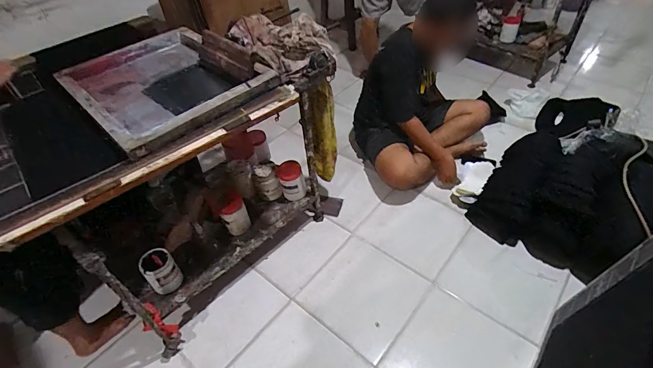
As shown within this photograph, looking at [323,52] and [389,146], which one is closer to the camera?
[323,52]

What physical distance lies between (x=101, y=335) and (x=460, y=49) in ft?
6.584

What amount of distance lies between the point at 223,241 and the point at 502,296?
1.155 m

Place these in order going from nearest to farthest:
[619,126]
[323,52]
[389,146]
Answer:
[323,52] → [389,146] → [619,126]

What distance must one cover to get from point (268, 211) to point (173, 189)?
0.421m

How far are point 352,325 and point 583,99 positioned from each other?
1.827 m

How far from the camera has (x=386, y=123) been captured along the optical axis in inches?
73.80

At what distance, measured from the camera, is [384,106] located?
192.2cm

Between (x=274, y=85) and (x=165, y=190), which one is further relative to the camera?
(x=165, y=190)

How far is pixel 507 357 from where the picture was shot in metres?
1.206

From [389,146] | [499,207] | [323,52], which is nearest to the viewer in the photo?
[323,52]

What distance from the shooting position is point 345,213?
1741 mm

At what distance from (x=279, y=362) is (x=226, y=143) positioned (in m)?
0.924

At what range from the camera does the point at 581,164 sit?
1444 mm

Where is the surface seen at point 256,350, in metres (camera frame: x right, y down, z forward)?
(-0.252, 0.594, 1.279)

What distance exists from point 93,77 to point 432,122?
1560 mm

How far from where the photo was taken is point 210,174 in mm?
1620

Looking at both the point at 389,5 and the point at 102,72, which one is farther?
the point at 389,5

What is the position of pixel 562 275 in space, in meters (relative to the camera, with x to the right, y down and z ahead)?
(0.945, 0.365, 1.435)

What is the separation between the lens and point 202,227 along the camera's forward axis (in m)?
1.424

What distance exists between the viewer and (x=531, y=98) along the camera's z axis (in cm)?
222.1

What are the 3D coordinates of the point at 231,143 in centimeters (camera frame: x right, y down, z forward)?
(-43.5, -18.4, 163.3)

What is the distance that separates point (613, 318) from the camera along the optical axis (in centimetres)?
102.1
